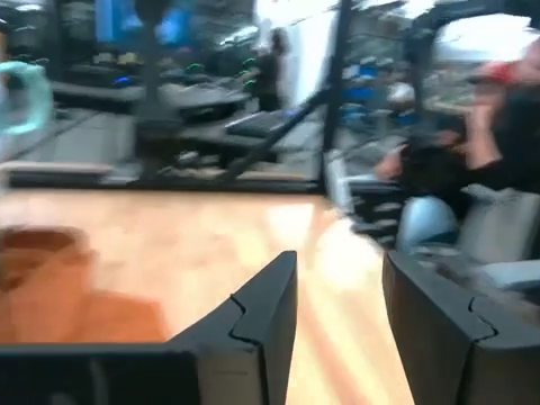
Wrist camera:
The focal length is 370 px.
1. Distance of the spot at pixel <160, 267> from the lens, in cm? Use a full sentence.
Looking through the camera, the spot at pixel <160, 267> is about 47.9 centimeters away.
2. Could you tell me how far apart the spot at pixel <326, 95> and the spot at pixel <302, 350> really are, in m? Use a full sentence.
Going straight from the spot at pixel <326, 95> to the spot at pixel <302, 350> covers 0.559 meters.
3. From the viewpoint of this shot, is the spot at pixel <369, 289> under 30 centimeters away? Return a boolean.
False
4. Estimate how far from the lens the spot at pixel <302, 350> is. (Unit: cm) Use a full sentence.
Seen from the camera, the spot at pixel <302, 350> lies at a depth of 34.8 centimeters.
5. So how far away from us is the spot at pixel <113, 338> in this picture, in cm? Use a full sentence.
The spot at pixel <113, 338> sits 34.1 centimeters from the camera.
